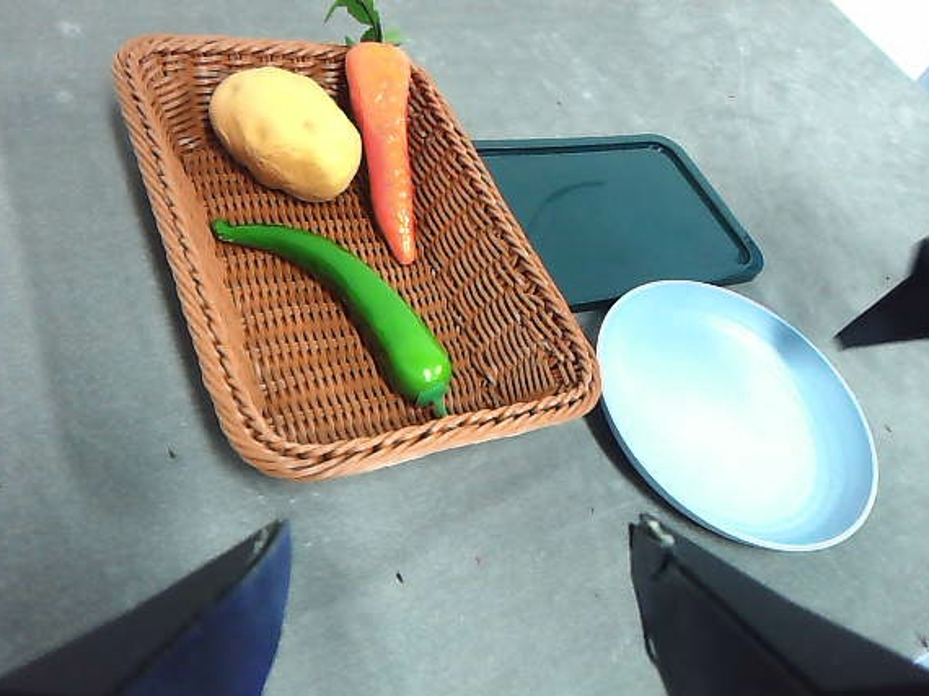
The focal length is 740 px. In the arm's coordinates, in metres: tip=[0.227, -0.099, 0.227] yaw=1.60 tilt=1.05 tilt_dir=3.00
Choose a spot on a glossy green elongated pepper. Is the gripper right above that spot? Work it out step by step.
Glossy green elongated pepper: at (416, 362)
Going straight down, the gripper lands: below the picture
Gap right in the picture ≈ 0.024 m
Gap up in the picture ≈ 0.184 m
Picture right, in the arm's axes = (cos(yaw), sin(yaw)) = (cos(1.60), sin(1.60)) = (-0.029, 1.000)
Picture up, in the arm's axes = (-sin(yaw), cos(yaw)) = (-1.000, -0.029)
Move = gap right * picture right + gap up * picture up = 0.024 * (-0.029, 1.000) + 0.184 * (-1.000, -0.029) = (-0.185, 0.019) m
New position = tip + move = (0.227, -0.099) + (-0.185, 0.019) = (0.042, -0.080) m
Length of the move = sqrt((-0.185)^2 + 0.019^2) = 0.186 m
Lined up (within 0.02 m)? 0.186 >= 0.02, so no
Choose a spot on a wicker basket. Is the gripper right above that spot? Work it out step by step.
Wicker basket: at (308, 408)
Going straight down, the gripper lands: below the picture
Gap right in the picture ≈ -0.024 m
Gap up in the picture ≈ 0.168 m
Picture right, in the arm's axes = (cos(yaw), sin(yaw)) = (cos(1.60), sin(1.60)) = (-0.029, 1.000)
Picture up, in the arm's axes = (-sin(yaw), cos(yaw)) = (-1.000, -0.029)
Move = gap right * picture right + gap up * picture up = -0.024 * (-0.029, 1.000) + 0.168 * (-1.000, -0.029) = (-0.167, -0.029) m
New position = tip + move = (0.227, -0.099) + (-0.167, -0.029) = (0.060, -0.128) m
Length of the move = sqrt((-0.167)^2 + (-0.029)^2) = 0.169 m
Lined up (within 0.02 m)? 0.169 >= 0.02, so no
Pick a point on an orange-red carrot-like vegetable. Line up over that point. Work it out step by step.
Orange-red carrot-like vegetable: at (377, 66)
Going straight down, the gripper lands: below the picture
Gap right in the picture ≈ -0.019 m
Gap up in the picture ≈ 0.380 m
Picture right, in the arm's axes = (cos(yaw), sin(yaw)) = (cos(1.60), sin(1.60)) = (-0.029, 1.000)
Picture up, in the arm's axes = (-sin(yaw), cos(yaw)) = (-1.000, -0.029)
Move = gap right * picture right + gap up * picture up = -0.019 * (-0.029, 1.000) + 0.380 * (-1.000, -0.029) = (-0.379, -0.030) m
New position = tip + move = (0.227, -0.099) + (-0.379, -0.030) = (-0.152, -0.129) m
Length of the move = sqrt((-0.379)^2 + (-0.030)^2) = 0.380 m
Already lined up (within 0.02 m)? 0.380 >= 0.02, so no
